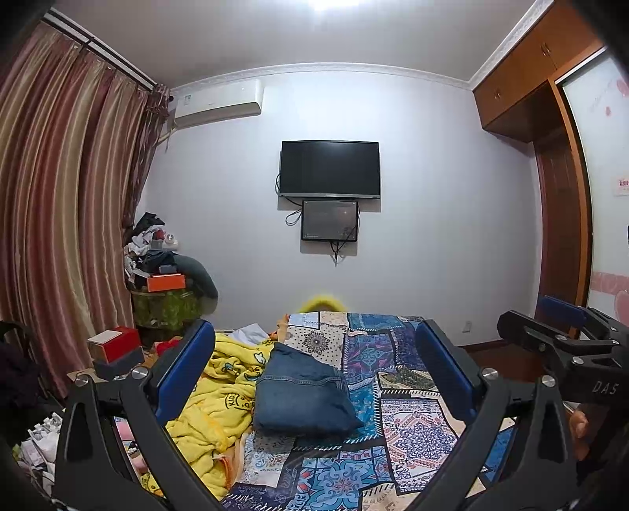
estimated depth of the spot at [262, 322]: 1.81 meters
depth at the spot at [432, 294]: 1.72 meters
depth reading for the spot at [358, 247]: 1.74 meters
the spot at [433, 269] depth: 1.71 meters
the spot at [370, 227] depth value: 1.72 meters
